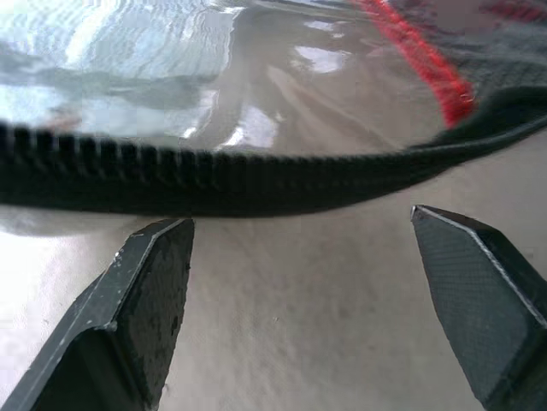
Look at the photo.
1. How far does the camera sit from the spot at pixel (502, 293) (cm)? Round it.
6cm.
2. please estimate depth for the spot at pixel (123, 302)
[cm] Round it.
6cm.
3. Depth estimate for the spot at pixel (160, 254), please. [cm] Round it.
7cm.
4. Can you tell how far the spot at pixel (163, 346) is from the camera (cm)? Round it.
7cm.
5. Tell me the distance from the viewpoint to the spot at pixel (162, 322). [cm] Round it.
7cm.
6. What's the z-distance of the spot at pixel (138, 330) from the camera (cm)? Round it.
6cm.
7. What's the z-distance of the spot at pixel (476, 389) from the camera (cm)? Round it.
7cm.
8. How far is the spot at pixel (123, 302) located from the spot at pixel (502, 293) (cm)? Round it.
7cm.
